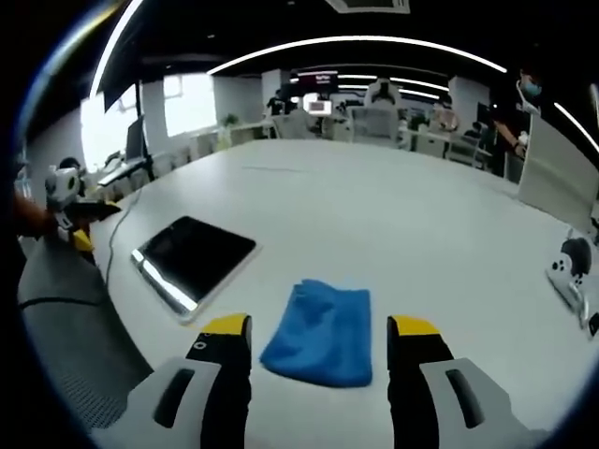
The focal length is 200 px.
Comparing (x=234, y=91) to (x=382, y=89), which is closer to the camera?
(x=382, y=89)

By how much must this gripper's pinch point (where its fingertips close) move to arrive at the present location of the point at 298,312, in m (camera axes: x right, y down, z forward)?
(-0.022, 0.027, 0.054)

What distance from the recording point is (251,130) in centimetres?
409.6

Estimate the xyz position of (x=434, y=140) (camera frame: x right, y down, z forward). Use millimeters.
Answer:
(1836, -1287, 2250)

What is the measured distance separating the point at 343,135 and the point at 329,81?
92.1 centimetres

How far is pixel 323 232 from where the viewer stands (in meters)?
0.318

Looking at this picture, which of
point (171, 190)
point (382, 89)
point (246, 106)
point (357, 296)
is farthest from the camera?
point (246, 106)

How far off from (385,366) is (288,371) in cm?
8.7

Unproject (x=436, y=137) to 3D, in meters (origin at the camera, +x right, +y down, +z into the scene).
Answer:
(1.860, -1.339, 2.212)

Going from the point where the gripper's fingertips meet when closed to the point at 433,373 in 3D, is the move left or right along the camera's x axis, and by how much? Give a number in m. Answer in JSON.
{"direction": "right", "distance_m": 0.034}

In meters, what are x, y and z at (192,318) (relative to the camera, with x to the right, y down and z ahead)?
(-0.133, 0.102, 0.179)

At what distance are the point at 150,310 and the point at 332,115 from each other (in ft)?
10.935

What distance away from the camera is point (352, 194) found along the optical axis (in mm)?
441

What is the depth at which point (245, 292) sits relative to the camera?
22.0cm

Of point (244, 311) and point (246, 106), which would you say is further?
point (246, 106)

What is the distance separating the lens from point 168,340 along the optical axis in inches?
5.99

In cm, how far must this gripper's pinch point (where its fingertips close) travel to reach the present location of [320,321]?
5.2

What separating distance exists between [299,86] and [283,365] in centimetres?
353.6

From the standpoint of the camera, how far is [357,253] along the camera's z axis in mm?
273

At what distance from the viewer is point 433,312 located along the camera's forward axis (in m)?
0.179

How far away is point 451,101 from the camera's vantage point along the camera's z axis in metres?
2.657

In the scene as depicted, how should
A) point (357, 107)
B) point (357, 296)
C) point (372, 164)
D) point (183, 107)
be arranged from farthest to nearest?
point (183, 107), point (357, 107), point (372, 164), point (357, 296)

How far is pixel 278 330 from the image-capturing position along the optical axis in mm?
169

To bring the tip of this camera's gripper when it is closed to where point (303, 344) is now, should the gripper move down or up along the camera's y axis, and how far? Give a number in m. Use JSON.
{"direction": "down", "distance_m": 0.046}

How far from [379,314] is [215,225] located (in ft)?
1.022

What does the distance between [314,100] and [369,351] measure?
3.420 meters
